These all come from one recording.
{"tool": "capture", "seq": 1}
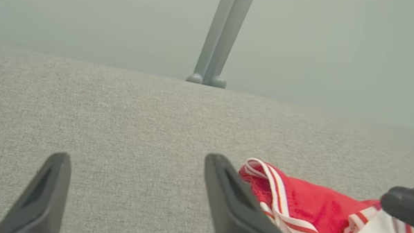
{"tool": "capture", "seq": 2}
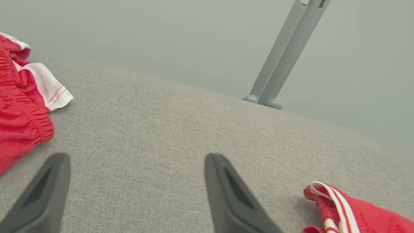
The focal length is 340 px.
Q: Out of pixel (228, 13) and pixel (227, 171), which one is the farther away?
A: pixel (228, 13)
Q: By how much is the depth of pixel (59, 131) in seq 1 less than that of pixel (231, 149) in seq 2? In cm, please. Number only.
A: 8.6
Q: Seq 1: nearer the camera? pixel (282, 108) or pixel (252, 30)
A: pixel (282, 108)
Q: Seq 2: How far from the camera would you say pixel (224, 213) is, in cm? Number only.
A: 9.0
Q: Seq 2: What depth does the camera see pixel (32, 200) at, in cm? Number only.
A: 7.9
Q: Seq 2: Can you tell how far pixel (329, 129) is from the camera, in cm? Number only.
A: 48.7
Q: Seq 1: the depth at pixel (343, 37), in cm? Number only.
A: 86.8
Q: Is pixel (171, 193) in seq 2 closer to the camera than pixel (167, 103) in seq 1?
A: Yes
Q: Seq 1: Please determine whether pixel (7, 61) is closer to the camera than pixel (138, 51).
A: Yes
